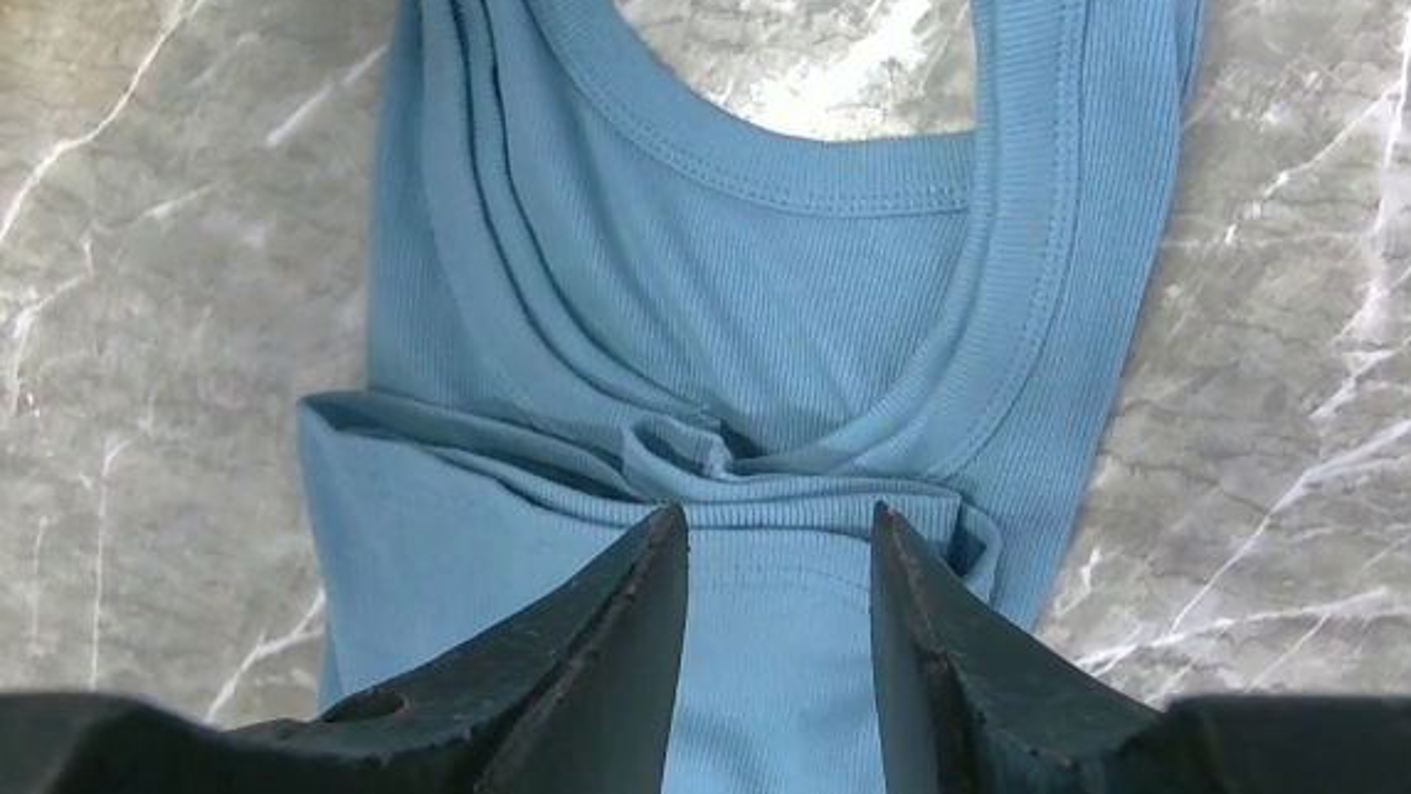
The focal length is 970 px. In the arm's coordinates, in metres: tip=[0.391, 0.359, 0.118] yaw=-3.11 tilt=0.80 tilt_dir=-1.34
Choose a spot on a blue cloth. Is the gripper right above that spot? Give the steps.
Blue cloth: pixel (645, 299)
Spot straight below the gripper: (860, 455)
Gap right in the picture: about -0.056 m
Gap up in the picture: about 0.038 m
Picture right, in the arm's axes = (cos(yaw), sin(yaw)) = (cos(-3.11), sin(-3.11)) = (-1.000, -0.032)
Picture up, in the arm's axes = (-sin(yaw), cos(yaw)) = (0.032, -1.000)
Move = gap right * picture right + gap up * picture up = -0.056 * (-1.000, -0.032) + 0.038 * (0.032, -1.000) = (0.057, -0.036) m
Target = tip + move = (0.391, 0.359) + (0.057, -0.036) = (0.448, 0.323) m
Distance to move = sqrt(0.057^2 + (-0.036)^2) = 0.067 m
Lined up (within 0.02 m)? 0.067 >= 0.02, so no
